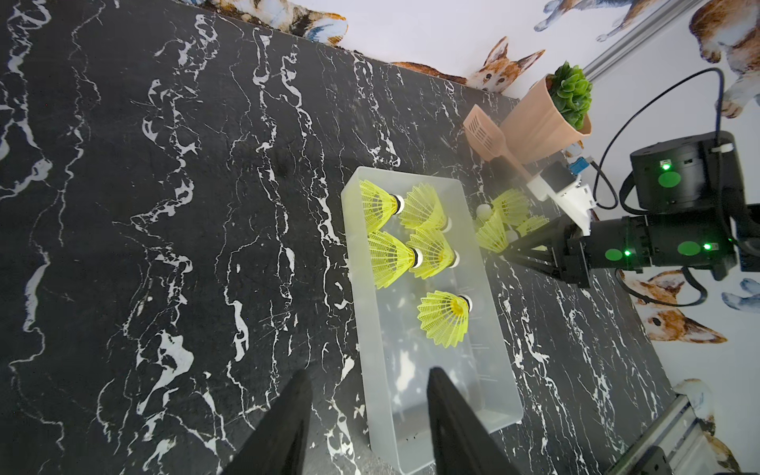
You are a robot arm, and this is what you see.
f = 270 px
Give the position of the pinched shuttlecock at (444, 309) in the camera frame (x right, y up, z backward), in mm.
Answer: (91, -90, -331)
